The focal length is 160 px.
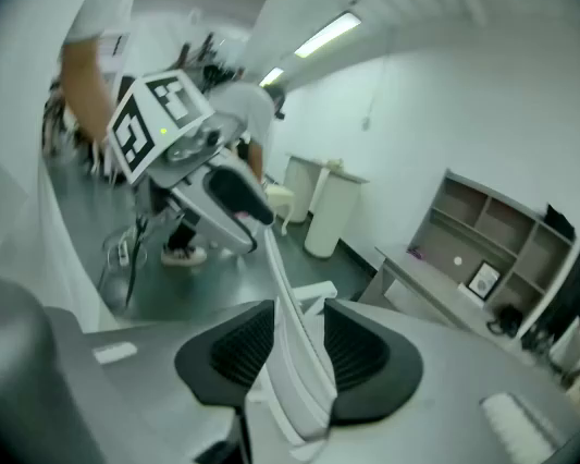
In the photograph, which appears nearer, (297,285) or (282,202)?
(297,285)

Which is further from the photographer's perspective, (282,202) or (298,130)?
(298,130)

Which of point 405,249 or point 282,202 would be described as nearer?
point 405,249

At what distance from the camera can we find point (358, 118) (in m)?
1.502

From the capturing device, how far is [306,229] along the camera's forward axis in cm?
192.0

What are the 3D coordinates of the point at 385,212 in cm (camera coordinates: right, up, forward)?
(82.6, 15.6, 128.6)

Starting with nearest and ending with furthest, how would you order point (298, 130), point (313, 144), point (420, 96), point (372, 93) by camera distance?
point (420, 96) < point (372, 93) < point (313, 144) < point (298, 130)

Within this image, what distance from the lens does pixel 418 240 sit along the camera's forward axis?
0.991 m

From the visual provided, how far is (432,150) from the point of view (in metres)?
0.881

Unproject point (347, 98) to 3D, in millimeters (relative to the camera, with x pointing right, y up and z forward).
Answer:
(722, 1671, 1622)

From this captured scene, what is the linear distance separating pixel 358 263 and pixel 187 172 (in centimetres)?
164.6

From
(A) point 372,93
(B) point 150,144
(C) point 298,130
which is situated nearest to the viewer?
(B) point 150,144

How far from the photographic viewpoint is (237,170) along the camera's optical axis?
7.54 inches

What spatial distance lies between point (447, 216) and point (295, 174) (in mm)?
1454

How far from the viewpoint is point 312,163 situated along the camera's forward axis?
1.424 metres

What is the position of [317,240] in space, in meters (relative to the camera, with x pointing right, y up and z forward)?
(0.240, -0.074, 1.439)

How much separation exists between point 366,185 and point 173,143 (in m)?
1.634

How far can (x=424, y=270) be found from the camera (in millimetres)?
800

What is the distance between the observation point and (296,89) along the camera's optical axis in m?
2.929

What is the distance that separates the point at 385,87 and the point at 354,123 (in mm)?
520

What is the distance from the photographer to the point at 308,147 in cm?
245.0

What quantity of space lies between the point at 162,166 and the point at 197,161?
0.038 m

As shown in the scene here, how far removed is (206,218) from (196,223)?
0.015m
